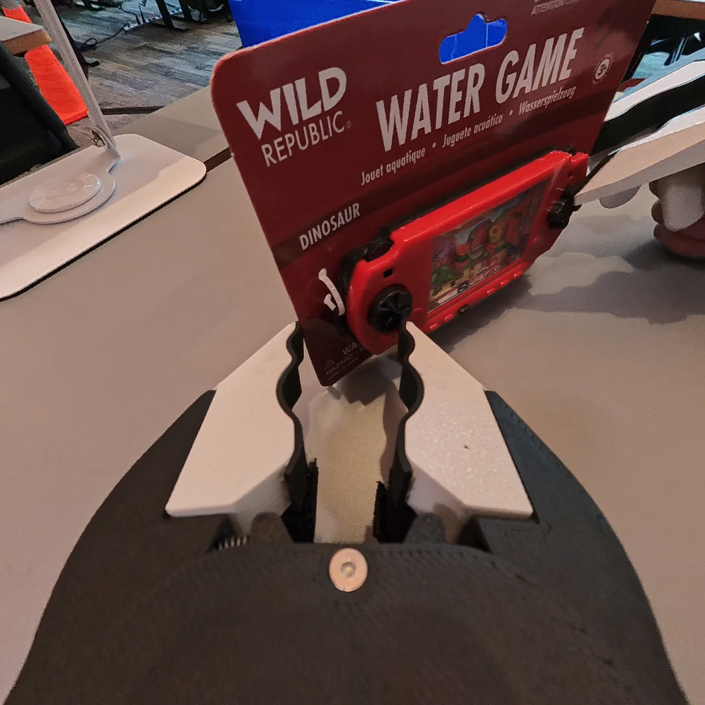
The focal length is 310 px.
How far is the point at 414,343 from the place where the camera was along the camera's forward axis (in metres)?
0.116

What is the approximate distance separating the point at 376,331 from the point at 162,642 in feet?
0.385

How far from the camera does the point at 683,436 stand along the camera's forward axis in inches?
6.43

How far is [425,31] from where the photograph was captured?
9.6 centimetres

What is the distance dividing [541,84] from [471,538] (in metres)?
0.173

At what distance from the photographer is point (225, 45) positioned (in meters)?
2.952

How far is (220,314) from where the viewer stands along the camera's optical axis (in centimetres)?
22.1

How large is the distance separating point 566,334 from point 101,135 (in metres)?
0.460

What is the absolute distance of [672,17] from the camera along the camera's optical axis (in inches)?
37.15

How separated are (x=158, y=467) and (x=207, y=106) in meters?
0.506

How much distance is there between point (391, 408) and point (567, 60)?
17.4 cm

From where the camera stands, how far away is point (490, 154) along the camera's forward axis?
0.139 meters

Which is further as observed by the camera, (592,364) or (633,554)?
(592,364)

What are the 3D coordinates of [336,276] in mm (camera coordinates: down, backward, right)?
(-32, -131, -7)

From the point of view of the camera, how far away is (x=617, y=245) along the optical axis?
0.789 feet

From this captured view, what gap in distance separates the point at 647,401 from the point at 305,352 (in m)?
0.200

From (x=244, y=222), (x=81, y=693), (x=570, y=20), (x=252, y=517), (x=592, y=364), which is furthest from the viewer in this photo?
(x=244, y=222)

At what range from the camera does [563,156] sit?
147mm

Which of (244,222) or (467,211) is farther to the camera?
(244,222)

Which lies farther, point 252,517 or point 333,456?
point 333,456

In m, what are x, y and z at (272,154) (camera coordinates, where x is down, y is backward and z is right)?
(-0.058, -0.092, -0.024)

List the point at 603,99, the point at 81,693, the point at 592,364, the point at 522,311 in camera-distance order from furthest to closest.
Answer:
1. the point at 522,311
2. the point at 592,364
3. the point at 603,99
4. the point at 81,693

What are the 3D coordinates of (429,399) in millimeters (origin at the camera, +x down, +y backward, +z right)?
(14, -88, 22)
